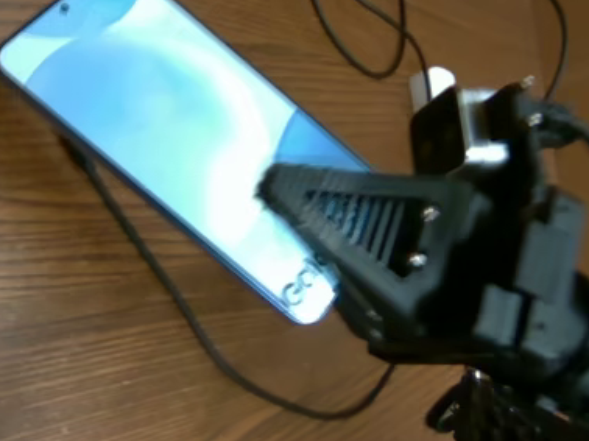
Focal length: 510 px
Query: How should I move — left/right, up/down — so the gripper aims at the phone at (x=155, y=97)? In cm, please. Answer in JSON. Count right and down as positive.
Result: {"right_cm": -2.5, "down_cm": -2.9}
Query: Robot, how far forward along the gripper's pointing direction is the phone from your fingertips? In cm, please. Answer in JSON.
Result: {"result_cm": 12.7}
